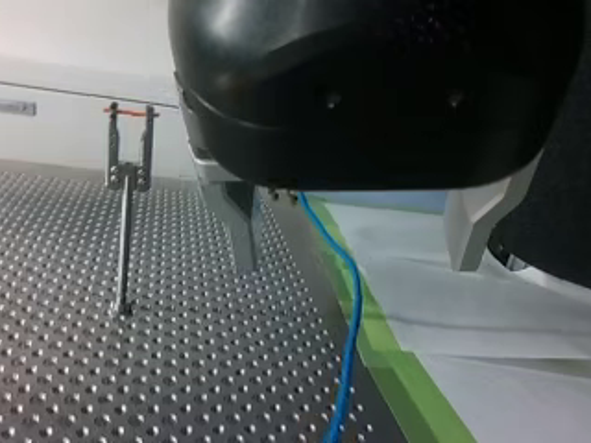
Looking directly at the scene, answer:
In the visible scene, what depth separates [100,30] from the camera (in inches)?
55.37

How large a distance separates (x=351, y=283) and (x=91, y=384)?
29.7cm

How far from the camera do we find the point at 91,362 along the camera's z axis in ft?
1.29

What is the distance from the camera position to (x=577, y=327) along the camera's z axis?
1.943 feet

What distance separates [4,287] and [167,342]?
0.15 metres

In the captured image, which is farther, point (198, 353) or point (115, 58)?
point (115, 58)

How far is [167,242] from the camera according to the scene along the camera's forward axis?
616mm

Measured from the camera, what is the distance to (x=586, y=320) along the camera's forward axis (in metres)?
0.62

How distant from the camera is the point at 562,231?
76.3 cm

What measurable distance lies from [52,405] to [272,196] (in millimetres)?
530

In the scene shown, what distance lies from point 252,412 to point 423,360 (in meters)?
0.17

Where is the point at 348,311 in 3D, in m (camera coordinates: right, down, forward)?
(0.050, 0.085, 0.530)

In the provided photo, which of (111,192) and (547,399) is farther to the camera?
(111,192)

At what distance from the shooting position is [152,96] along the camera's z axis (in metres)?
1.25

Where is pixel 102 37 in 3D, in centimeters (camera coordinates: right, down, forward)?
(-47.3, -45.0, 141.1)

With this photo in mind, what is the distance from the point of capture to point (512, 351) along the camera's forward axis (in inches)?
20.17

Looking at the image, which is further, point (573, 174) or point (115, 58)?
point (115, 58)
